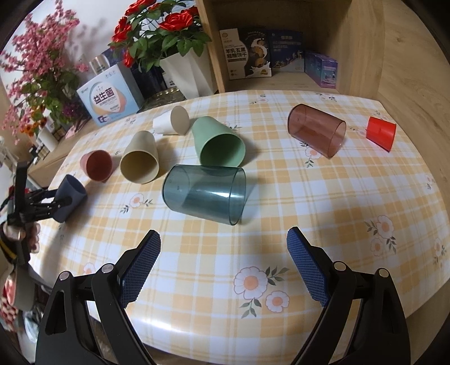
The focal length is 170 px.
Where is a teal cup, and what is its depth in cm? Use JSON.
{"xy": [211, 193], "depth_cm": 18.4}
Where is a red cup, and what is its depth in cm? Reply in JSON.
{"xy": [96, 164], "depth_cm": 31.5}
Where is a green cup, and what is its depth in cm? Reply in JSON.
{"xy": [219, 146], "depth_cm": 28.9}
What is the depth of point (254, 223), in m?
0.217
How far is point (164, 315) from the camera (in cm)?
16.1
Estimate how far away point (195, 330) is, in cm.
14.6
